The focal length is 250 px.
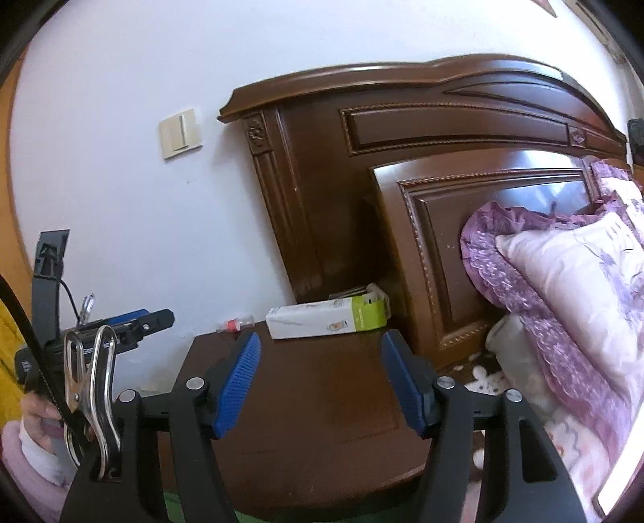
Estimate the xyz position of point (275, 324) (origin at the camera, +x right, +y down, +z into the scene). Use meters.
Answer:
(-0.091, 0.111, 0.463)

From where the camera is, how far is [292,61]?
0.349m

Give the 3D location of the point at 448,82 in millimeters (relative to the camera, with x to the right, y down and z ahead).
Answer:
(256, -377, 348)

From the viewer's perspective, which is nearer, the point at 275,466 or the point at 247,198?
the point at 275,466

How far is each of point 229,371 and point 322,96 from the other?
0.438 m

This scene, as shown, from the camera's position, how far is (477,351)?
0.360m

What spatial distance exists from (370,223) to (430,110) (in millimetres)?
267

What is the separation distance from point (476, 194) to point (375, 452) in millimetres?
427

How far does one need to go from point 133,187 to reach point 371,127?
0.503m

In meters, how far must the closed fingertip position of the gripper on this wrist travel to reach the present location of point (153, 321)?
0.166

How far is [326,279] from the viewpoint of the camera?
1.662ft

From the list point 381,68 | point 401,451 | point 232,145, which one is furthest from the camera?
point 232,145

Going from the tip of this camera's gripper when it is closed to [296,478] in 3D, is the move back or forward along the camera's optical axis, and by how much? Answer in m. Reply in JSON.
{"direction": "forward", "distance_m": 0.087}

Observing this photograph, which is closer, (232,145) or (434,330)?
(434,330)

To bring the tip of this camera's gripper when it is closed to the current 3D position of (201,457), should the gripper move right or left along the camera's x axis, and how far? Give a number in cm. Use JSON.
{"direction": "left", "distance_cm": 3.1}

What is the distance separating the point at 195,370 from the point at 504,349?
57.5cm

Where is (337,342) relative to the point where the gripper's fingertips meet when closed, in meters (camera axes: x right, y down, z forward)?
(0.026, 0.100, 0.308)

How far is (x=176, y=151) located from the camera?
1.254 ft

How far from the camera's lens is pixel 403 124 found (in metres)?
0.386

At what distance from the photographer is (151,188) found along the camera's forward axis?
40.7 centimetres

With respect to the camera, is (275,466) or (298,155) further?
(298,155)

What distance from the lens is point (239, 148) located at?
410 mm

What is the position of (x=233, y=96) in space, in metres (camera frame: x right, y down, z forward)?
(-0.147, -0.281, 0.316)

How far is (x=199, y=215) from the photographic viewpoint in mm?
448

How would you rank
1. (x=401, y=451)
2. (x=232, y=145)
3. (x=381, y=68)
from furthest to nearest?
(x=232, y=145) > (x=381, y=68) > (x=401, y=451)

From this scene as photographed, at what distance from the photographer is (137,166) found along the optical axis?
382 millimetres

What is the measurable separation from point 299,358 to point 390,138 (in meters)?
0.432
